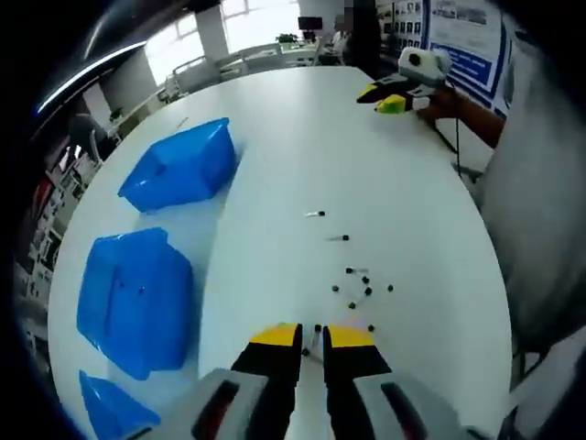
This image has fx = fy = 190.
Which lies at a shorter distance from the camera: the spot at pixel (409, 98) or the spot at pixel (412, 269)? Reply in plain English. That's the spot at pixel (412, 269).
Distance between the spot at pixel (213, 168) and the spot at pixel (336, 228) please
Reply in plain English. Just about 16 cm.
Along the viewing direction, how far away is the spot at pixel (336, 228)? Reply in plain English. Looks like 17 cm.
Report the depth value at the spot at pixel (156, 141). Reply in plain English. About 36 cm.
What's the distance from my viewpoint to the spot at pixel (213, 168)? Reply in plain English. It's 20 cm away.
